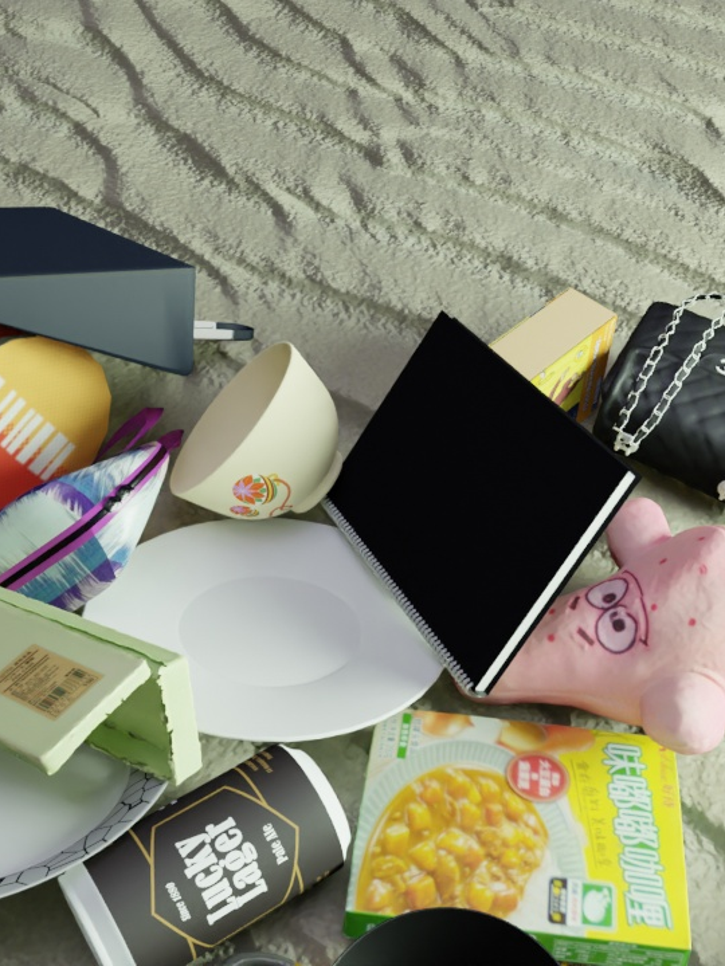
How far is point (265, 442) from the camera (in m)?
0.744
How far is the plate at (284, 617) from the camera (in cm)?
70.9
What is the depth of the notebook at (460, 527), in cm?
71.6
